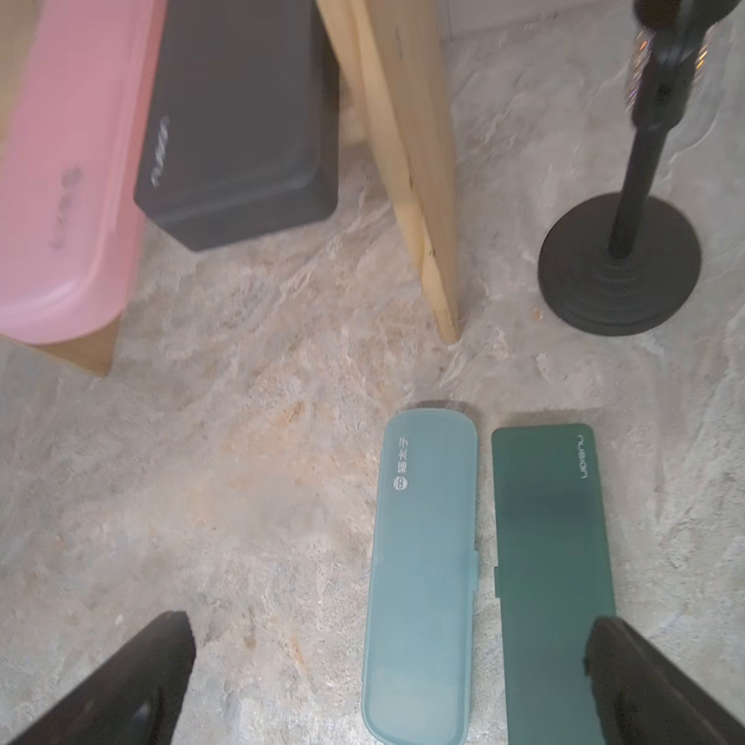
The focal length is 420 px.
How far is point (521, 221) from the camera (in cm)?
37.0
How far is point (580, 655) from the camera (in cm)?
26.3
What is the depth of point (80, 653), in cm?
38.6
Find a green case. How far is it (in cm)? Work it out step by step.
Position in the image: (552, 539)
Edges: (496, 589), (612, 583)
Size in pixels = sqrt((612 - 496)^2 + (589 - 583)^2) = 116 px
Real size ≈ 7.2 cm
Distance = focal length * real size / size in pixels = 420 * 7.2 / 116 = 26.1 cm
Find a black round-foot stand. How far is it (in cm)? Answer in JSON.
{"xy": [614, 296], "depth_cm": 31.4}
